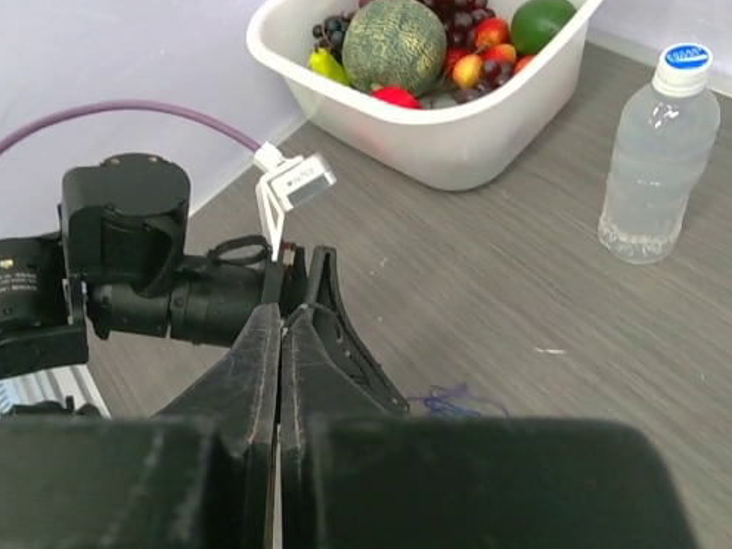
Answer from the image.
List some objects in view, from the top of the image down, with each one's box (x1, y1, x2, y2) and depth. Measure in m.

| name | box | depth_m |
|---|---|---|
| dark grape bunch | [311, 12, 354, 63] | 0.722 |
| clear plastic bottle | [598, 43, 720, 264] | 0.402 |
| dark grape bunch | [452, 59, 514, 103] | 0.604 |
| red strawberry | [372, 87, 422, 109] | 0.619 |

